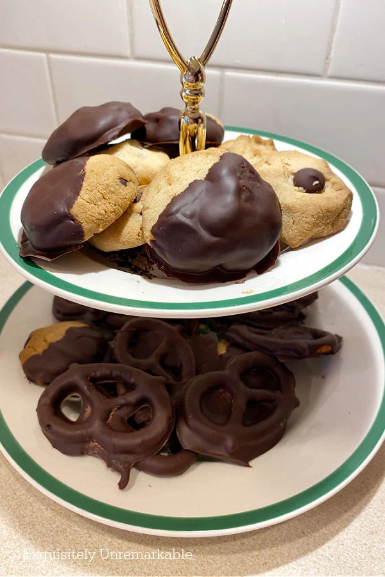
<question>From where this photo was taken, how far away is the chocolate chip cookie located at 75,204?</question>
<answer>Depth: 38.1 cm.</answer>
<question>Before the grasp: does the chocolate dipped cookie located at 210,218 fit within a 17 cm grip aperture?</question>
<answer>yes</answer>
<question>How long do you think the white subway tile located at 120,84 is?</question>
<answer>Somewhere around 13.9 cm.</answer>
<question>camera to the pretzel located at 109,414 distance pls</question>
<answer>Close to 44.2 cm.</answer>
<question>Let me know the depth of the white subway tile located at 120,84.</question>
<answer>About 61.0 cm from the camera.</answer>
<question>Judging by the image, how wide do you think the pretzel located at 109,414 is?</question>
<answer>Somewhere near 7.5 cm.</answer>
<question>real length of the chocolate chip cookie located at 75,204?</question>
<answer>7.3 cm, roughly.</answer>
